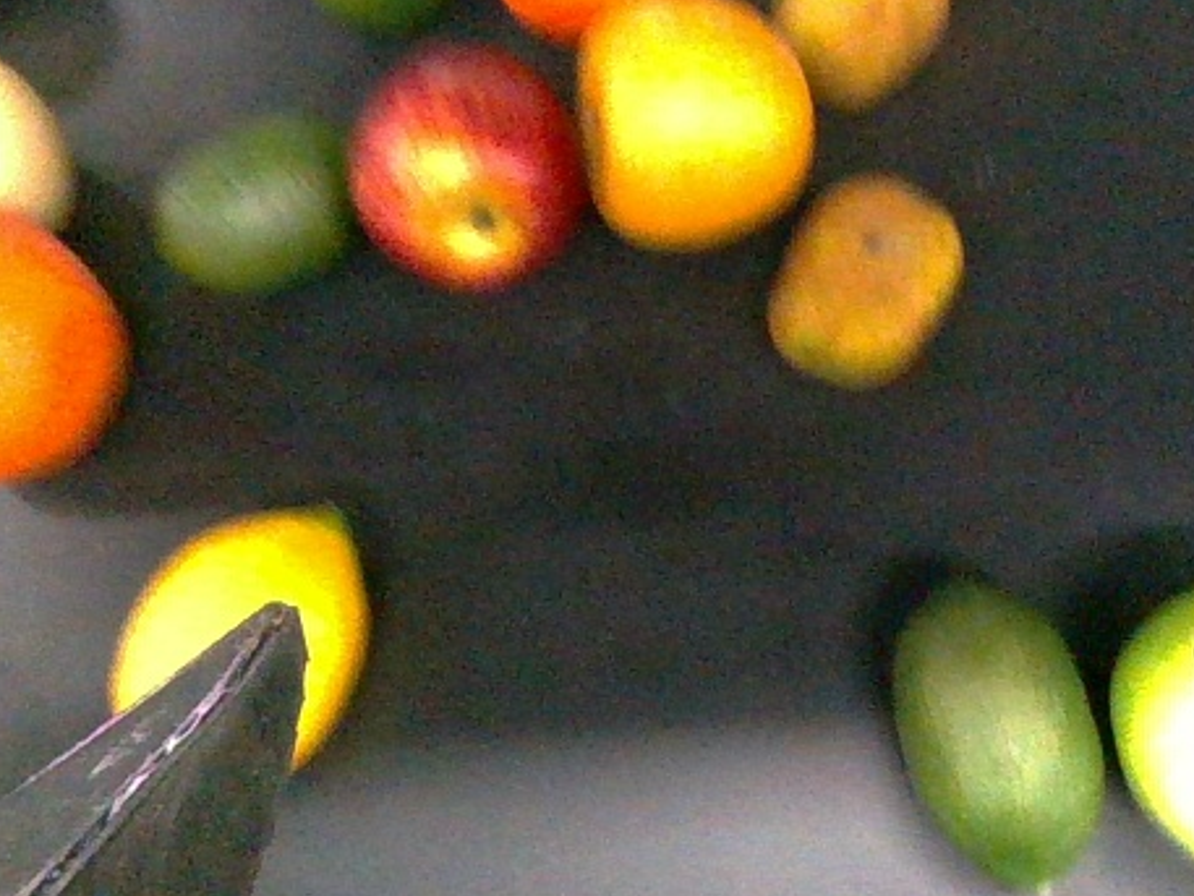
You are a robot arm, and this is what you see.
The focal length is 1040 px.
Prompt: Which way, right or left in the camera's view, would the apple move if kicked on the side turned toward the green avocado?
Response: Left.

Prompt: Does nudging the green avocado on its right side, as the camera sees it, move it closer or farther, relative to the apple?
Response: Closer.

